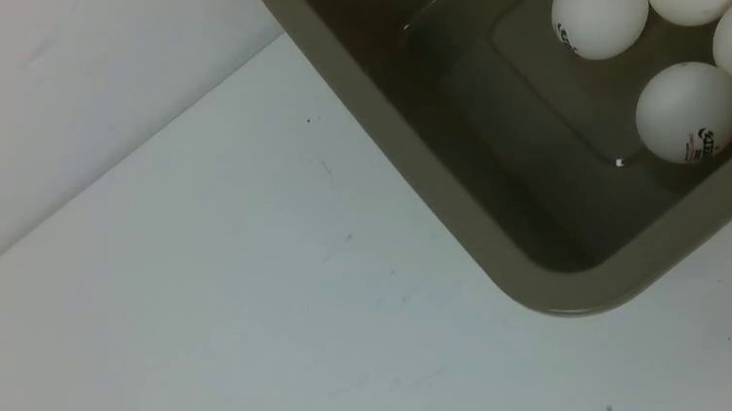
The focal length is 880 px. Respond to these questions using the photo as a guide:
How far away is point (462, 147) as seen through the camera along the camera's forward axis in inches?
15.13

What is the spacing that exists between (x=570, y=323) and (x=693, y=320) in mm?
49

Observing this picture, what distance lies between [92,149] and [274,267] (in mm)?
117

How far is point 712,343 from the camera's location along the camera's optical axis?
34.2 cm

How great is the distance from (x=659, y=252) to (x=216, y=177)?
0.816ft

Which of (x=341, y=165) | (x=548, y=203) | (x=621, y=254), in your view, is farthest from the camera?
(x=341, y=165)

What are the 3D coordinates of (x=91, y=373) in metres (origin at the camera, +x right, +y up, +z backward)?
(-0.138, -0.085, -0.445)

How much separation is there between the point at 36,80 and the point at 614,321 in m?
0.27

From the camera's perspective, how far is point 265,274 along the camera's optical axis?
0.43 m

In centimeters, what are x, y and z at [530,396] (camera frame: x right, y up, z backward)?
(6.8, -8.0, -36.1)

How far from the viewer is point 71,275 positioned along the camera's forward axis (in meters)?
0.47

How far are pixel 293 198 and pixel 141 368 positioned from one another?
0.11m

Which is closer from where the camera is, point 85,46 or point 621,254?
point 621,254

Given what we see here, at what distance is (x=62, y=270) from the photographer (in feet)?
1.55

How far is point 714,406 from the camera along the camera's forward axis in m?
0.33

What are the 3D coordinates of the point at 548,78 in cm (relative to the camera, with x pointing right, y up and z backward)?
(8.2, 5.7, -39.9)

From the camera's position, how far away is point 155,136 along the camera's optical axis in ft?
1.57

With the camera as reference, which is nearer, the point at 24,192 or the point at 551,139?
the point at 551,139

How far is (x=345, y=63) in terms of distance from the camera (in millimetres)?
329

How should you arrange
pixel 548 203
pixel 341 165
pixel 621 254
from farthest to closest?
1. pixel 341 165
2. pixel 548 203
3. pixel 621 254

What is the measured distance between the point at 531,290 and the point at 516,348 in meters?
0.09

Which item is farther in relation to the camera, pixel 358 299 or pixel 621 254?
pixel 358 299

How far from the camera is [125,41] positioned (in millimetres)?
414
